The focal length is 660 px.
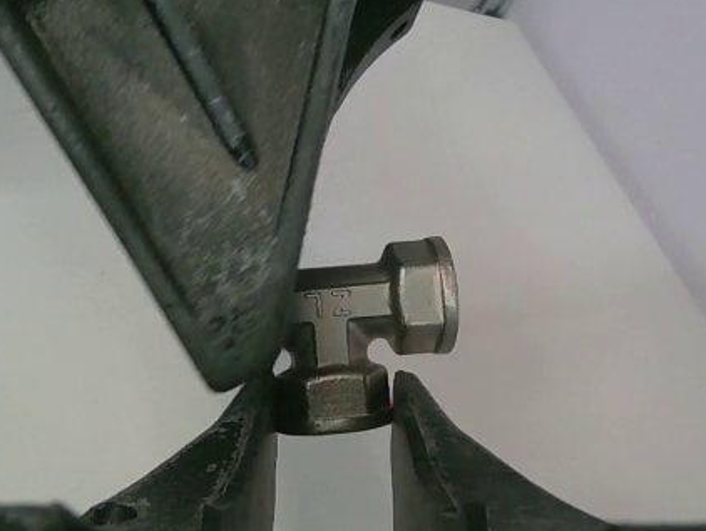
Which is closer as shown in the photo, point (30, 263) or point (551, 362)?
point (30, 263)

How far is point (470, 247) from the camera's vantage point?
552 millimetres

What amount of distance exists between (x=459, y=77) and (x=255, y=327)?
651mm

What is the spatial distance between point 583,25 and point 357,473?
0.629 meters

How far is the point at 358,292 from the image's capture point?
0.135 m

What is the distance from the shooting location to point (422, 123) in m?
0.623

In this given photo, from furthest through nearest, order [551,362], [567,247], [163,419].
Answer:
1. [567,247]
2. [551,362]
3. [163,419]

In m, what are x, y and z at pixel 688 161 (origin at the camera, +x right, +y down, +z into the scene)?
(0.347, -0.107, 0.686)

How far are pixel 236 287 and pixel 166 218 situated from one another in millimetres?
15

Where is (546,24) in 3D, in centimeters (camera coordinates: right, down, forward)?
(23.9, -29.7, 82.8)

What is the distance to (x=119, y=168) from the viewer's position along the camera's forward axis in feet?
0.329

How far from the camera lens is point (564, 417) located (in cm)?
48.7

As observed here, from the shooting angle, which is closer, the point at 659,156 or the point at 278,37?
the point at 278,37

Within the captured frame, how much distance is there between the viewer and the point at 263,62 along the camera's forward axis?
105 mm

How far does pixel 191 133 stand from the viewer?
10.2 cm

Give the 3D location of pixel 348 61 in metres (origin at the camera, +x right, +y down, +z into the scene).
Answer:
(-0.001, -0.056, 0.185)

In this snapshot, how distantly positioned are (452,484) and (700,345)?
63.8cm

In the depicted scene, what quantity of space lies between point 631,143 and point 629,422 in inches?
13.85

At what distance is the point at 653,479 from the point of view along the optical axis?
1.623 feet

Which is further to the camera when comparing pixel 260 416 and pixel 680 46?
pixel 680 46

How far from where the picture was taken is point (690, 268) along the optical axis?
684 mm

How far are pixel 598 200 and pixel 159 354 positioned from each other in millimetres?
509

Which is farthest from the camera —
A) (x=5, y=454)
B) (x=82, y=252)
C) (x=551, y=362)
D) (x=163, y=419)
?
(x=551, y=362)
